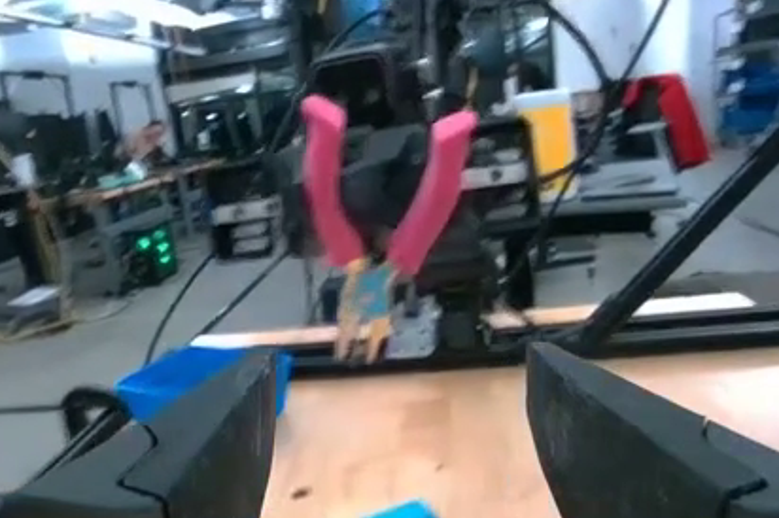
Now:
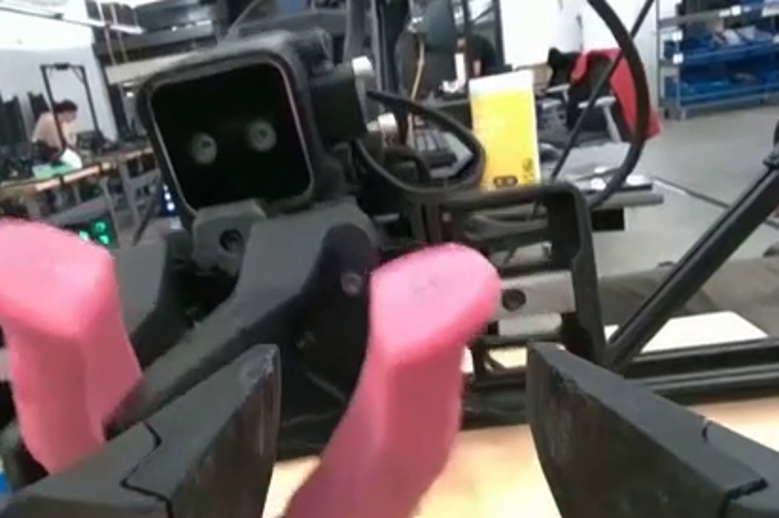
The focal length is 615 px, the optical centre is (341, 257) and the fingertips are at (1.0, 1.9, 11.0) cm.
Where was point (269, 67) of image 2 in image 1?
[376, 61]
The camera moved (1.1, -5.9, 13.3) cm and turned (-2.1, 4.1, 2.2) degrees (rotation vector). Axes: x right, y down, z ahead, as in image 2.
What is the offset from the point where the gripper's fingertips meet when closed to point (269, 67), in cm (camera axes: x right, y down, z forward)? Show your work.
In image 1: (376, 61)
Lens distortion: small
With the camera's turn undone = (376, 61) rotated by (2.1, -4.1, -2.2) degrees = (324, 36)
Parallax in x = 324 - 269 = 55 px
Pixels from centre = 324 - 341 = -17 px
Depth = (focal length × move right - pixels from centre × move ahead) / parallax = (615 × 1.1 - (-17) × 13.3) / 55 = (676.5 - (-226.1)) / 55 = 902.6 / 55 = 16.4 cm
Right of the camera = (x - centre x) × depth / focal length = (269 - 341) × 16.4 / 615 = -1.9 cm
Down from the camera = (y - centre y) × depth / focal length = (67 - 257) × 16.4 / 615 = -5.1 cm
Offset = (right, down, depth) - fingertips = (-1.9, -5.1, 16.4) - (1.0, 1.9, 11.0) = (-2.9, -7.0, 5.4) cm
Between the fingers? no
